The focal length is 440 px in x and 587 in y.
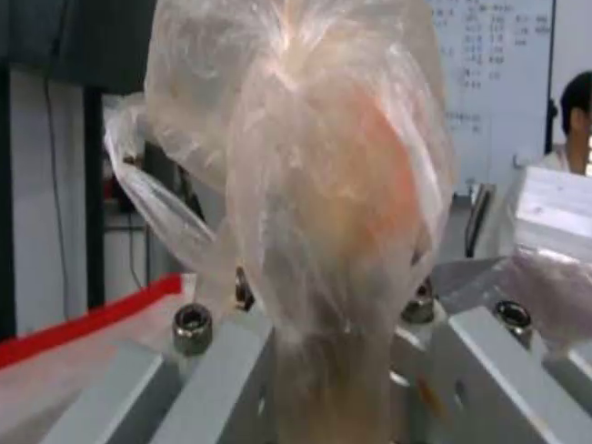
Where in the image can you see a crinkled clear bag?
(298, 137)

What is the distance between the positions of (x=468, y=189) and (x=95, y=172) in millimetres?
2312

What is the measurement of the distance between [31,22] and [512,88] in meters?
2.736

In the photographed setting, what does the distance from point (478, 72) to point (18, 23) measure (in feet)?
8.590

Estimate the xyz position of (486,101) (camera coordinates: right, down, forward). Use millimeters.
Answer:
(1184, -561, 2768)

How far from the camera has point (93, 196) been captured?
4.147 feet

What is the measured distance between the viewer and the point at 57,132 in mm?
1158

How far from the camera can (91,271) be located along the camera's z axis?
1309 millimetres

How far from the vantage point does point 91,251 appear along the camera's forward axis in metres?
1.298

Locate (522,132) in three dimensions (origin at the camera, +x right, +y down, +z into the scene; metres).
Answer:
(1.420, -0.423, 2.811)

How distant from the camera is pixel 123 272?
166.6 centimetres

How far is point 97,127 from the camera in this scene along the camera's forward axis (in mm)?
1217

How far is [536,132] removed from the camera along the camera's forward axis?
9.237 ft

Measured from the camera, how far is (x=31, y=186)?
1047mm

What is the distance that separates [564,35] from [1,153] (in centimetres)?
304.4
